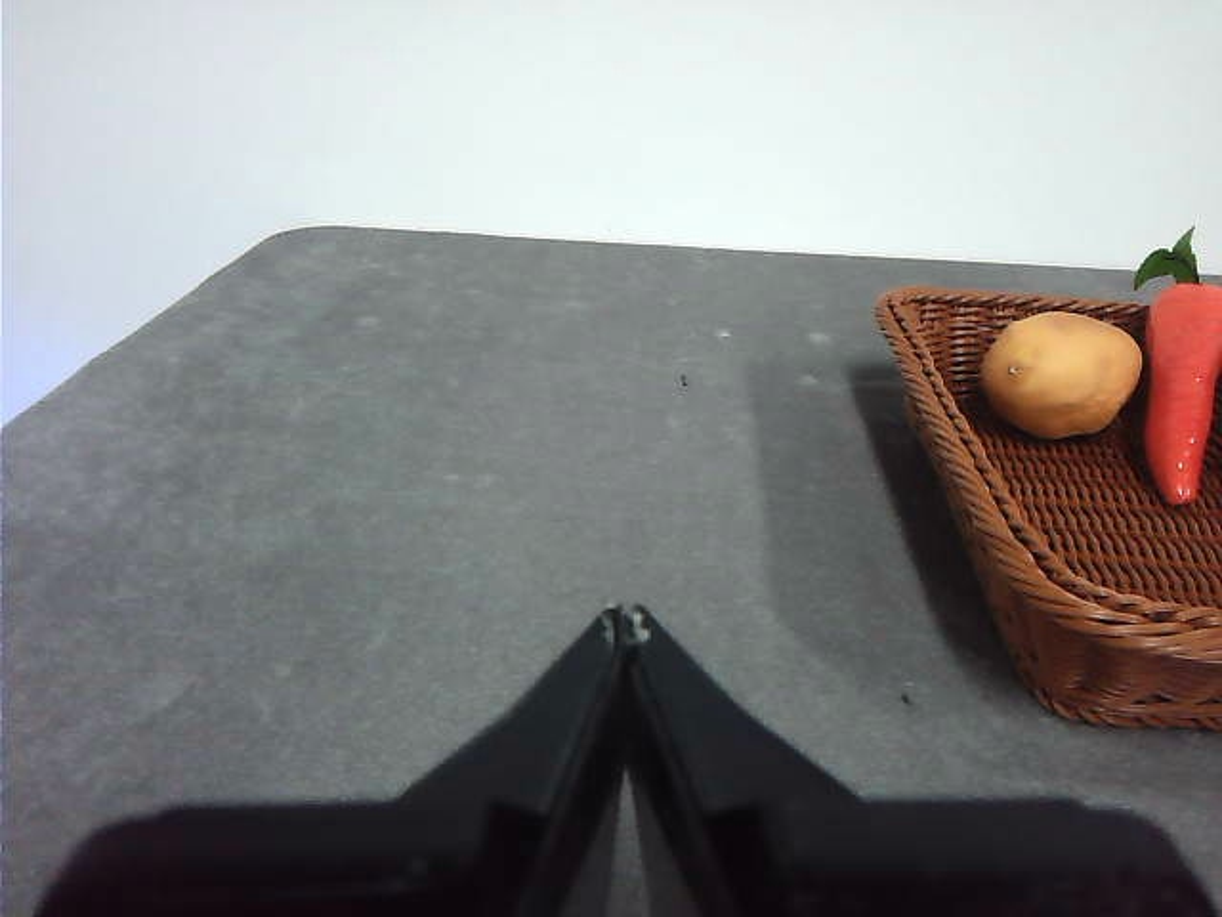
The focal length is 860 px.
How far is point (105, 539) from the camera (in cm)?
35.4
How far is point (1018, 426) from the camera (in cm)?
43.6
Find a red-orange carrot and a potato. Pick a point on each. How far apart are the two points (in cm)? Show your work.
Red-orange carrot: pixel (1184, 381), depth ≈ 41.8 cm
Potato: pixel (1064, 371), depth ≈ 40.8 cm
Difference in the image plane ≈ 6.3 cm
Depth difference = 41.8 - 40.8 = 1.0 cm
Distance = √(difference in the image plane² + depth difference²) = √(6.3² + 1.0²) = 6.4 cm
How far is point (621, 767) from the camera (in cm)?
12.0
